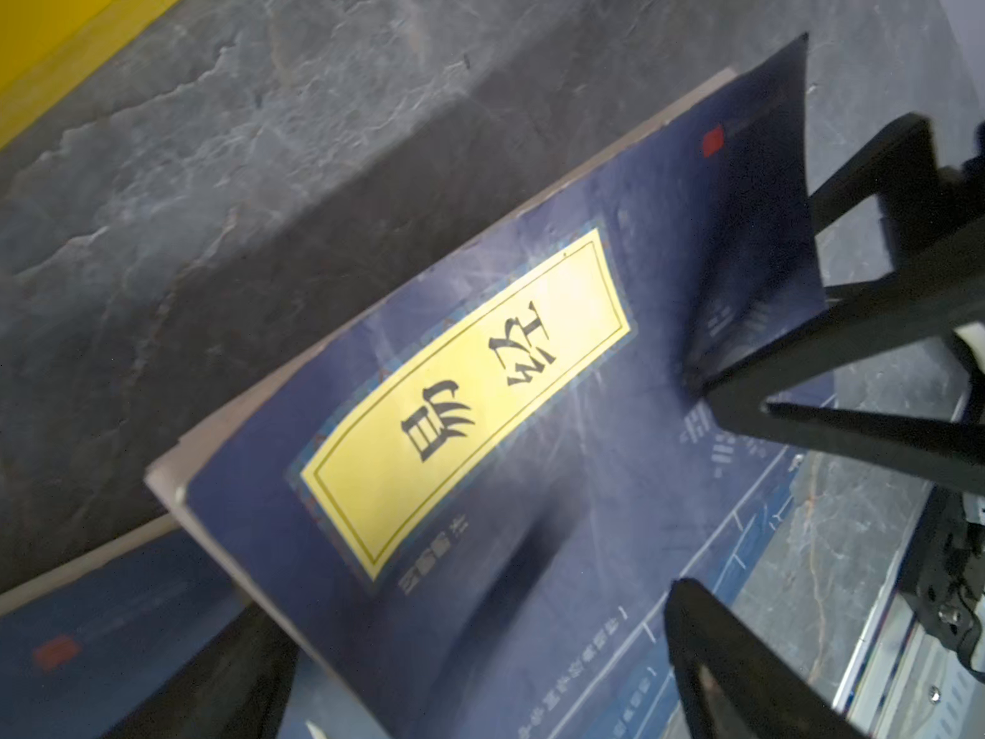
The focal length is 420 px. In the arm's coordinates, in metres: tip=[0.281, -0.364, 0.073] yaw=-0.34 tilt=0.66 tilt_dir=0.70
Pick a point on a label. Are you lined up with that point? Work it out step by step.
Label: at (443, 411)
Going straight down, the gripper lands at: (463, 597)
Gap right in the image ≈ -0.008 m
Gap up in the image ≈ 0.042 m
Image right, in the arm's axes = (cos(yaw), sin(yaw)) = (cos(-0.34), sin(-0.34)) = (0.943, -0.333)
Image up, in the arm's axes = (-sin(yaw), cos(yaw)) = (0.333, 0.943)
Move = gap right · image right + gap up · image up = -0.008 · (0.943, -0.333) + 0.042 · (0.333, 0.943) = (0.006, 0.042) m
New position = tip + move = (0.281, -0.364) + (0.006, 0.042) = (0.287, -0.322) m
Length of the move = √(0.006² + 0.042²) = 0.042 m
Lined up (within 0.02 m)? 0.042 ≥ 0.02, so no
